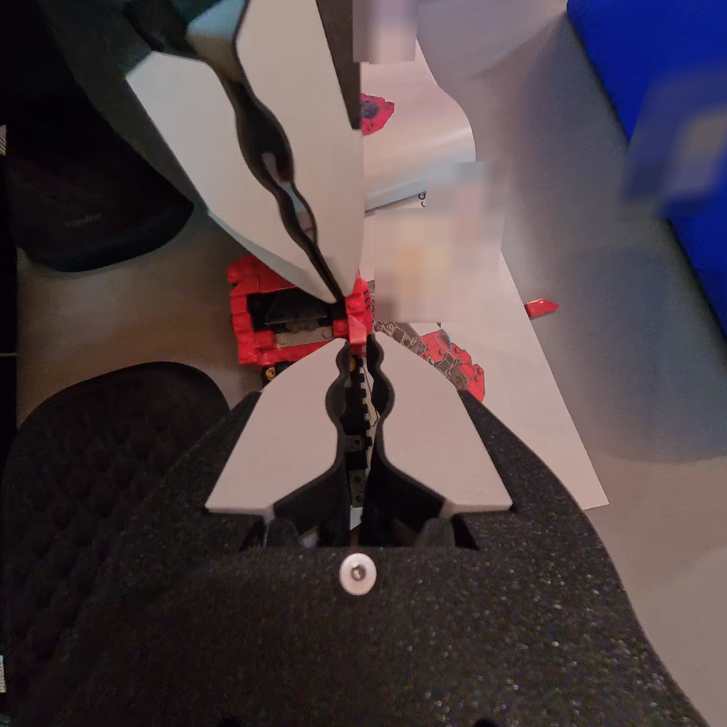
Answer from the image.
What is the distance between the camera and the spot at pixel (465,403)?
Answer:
The spot at pixel (465,403) is at a depth of 9.0 cm.
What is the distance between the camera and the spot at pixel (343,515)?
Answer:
The spot at pixel (343,515) is at a depth of 15.1 cm.
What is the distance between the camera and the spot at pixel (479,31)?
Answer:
The spot at pixel (479,31) is at a depth of 19.9 cm.
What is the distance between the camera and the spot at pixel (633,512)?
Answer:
The spot at pixel (633,512) is at a depth of 14.1 cm.
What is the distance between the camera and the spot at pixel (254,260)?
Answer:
The spot at pixel (254,260) is at a depth of 15.2 cm.
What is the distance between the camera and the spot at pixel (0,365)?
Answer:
The spot at pixel (0,365) is at a depth of 18.7 cm.
